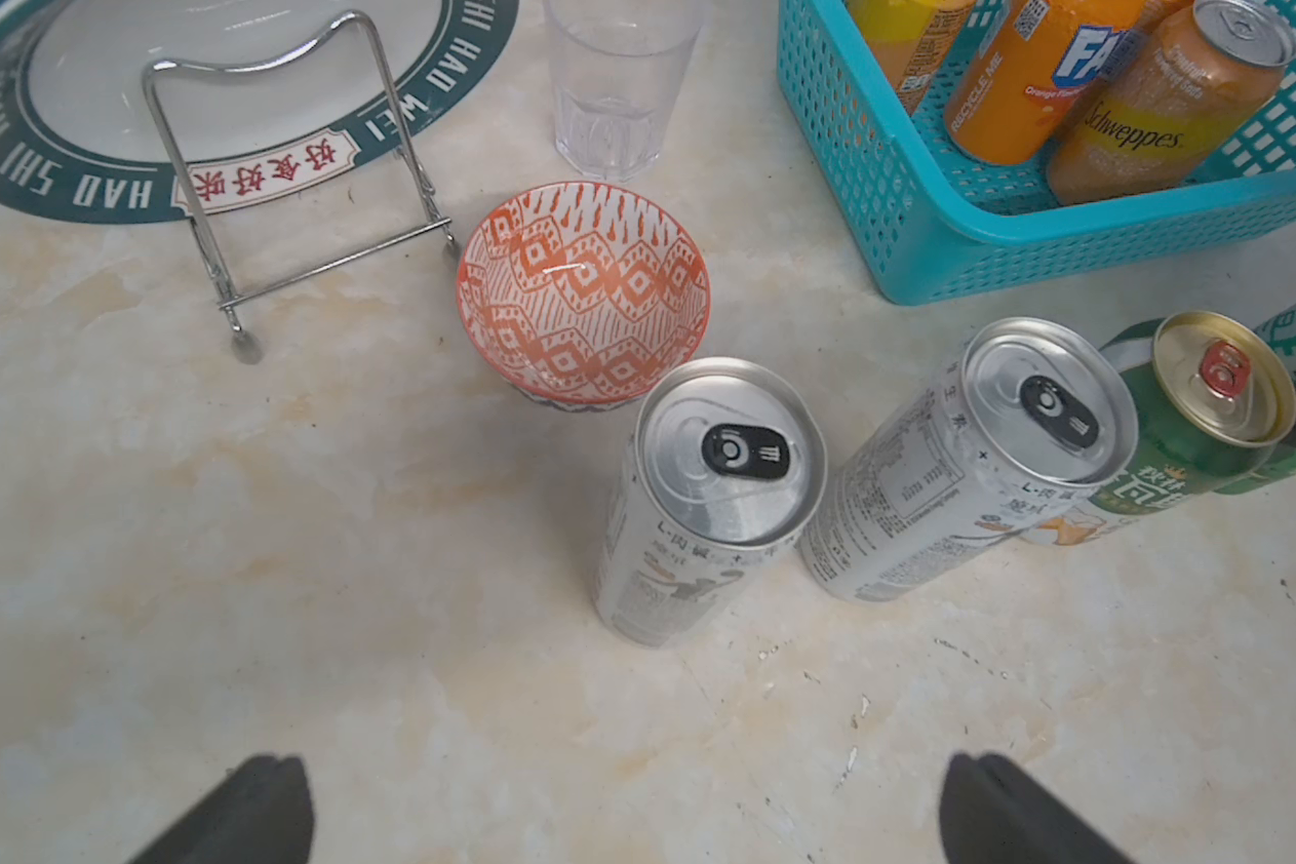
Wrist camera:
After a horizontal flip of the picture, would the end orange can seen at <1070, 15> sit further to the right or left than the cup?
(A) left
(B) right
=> (A)
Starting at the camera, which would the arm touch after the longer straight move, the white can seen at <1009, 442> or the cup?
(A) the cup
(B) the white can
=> (A)
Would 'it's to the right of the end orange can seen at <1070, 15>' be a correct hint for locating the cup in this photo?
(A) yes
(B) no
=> (B)
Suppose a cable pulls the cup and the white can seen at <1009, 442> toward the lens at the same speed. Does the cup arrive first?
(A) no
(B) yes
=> (A)
